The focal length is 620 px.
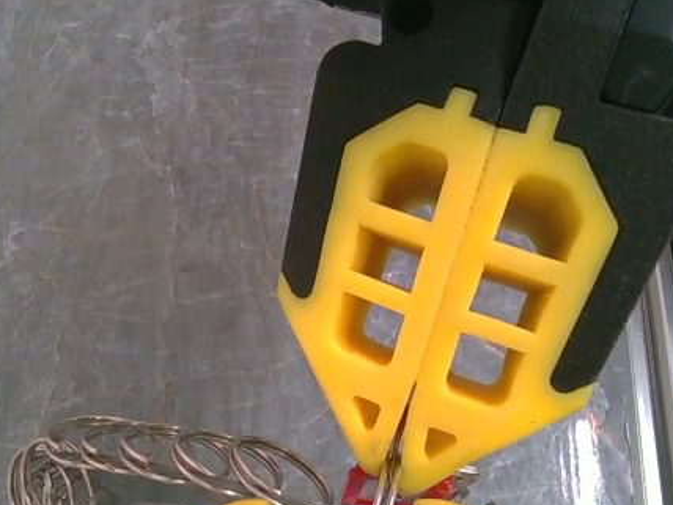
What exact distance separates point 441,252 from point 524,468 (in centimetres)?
21.7

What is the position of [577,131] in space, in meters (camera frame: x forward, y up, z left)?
(0.082, 0.016, -0.031)

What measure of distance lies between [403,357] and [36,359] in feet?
0.854

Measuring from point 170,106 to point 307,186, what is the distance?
33.5cm

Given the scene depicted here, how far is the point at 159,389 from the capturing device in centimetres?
29.3

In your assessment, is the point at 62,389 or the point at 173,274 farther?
the point at 173,274

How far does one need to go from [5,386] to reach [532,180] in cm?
28.9

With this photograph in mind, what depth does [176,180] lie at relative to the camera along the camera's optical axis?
0.369 meters

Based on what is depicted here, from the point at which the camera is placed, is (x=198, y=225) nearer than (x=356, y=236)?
No

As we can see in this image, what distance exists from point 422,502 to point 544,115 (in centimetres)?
5.6

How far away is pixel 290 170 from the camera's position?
0.374m

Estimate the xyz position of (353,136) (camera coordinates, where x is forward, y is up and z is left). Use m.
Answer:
(0.092, 0.017, -0.002)

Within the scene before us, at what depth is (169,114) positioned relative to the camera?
400 millimetres

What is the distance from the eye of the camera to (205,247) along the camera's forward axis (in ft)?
1.119

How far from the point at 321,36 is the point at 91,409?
0.970 ft

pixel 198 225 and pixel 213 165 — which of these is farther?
pixel 213 165

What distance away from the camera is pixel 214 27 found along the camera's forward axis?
45.1 cm

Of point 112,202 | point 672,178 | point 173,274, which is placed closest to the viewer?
point 672,178

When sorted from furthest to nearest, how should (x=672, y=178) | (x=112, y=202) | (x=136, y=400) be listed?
1. (x=112, y=202)
2. (x=136, y=400)
3. (x=672, y=178)

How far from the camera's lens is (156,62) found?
0.429 metres

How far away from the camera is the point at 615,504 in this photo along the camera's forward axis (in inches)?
10.42

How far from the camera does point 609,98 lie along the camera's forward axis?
0.081 metres

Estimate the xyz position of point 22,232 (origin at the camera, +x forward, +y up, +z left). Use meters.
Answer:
(0.345, 0.011, 0.176)
